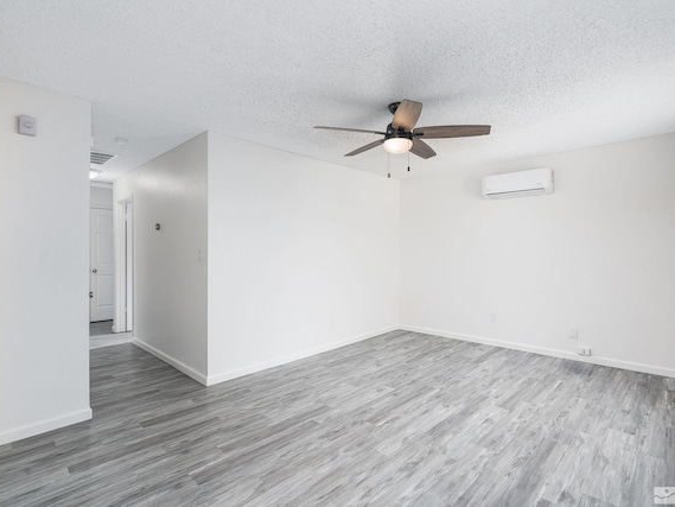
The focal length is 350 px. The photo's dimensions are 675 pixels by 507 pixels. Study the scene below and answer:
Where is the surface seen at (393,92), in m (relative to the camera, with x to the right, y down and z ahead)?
(0.43, -1.22, 2.61)

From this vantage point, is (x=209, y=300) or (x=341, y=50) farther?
(x=209, y=300)

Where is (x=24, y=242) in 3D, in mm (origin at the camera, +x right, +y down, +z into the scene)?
(-2258, -77, 2566)

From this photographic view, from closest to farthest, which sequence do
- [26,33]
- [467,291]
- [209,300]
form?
[26,33], [209,300], [467,291]

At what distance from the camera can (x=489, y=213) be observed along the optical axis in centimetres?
482

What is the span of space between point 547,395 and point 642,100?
263cm

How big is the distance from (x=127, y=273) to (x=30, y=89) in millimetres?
3515

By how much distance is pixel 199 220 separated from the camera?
361 cm

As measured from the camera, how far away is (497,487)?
76.3 inches

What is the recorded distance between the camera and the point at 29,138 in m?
2.58

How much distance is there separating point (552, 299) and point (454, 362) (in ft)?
4.96

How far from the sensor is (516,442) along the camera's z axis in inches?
93.9

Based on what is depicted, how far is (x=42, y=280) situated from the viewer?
2631 millimetres

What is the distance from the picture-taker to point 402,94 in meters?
2.64

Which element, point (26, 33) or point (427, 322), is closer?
point (26, 33)

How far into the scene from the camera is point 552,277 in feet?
14.1

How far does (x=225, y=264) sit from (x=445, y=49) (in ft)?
8.99

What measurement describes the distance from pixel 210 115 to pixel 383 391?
118 inches

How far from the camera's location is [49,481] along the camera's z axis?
2062 mm

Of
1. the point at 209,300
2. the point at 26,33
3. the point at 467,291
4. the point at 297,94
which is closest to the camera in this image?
the point at 26,33

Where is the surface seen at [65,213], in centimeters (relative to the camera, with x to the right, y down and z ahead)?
(-209, -31, 273)

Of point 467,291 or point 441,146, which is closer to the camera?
point 441,146

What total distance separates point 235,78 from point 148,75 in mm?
586
